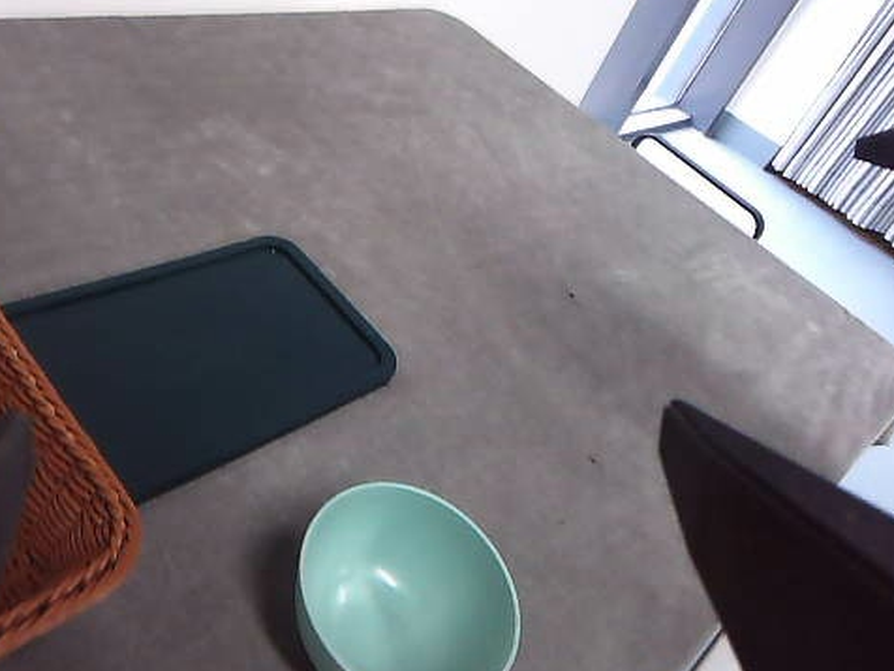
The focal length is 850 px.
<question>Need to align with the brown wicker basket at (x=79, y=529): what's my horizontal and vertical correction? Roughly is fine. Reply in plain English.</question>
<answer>130 mm to the left and 209 mm down should do it.</answer>
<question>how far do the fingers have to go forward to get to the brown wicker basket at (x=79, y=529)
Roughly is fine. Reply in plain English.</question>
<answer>Roughly 227 mm.</answer>
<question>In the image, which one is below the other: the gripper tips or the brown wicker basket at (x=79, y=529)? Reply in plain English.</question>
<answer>The brown wicker basket at (x=79, y=529) appears below the gripper tips in the image.</answer>
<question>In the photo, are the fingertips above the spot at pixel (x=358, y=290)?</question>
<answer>No.</answer>
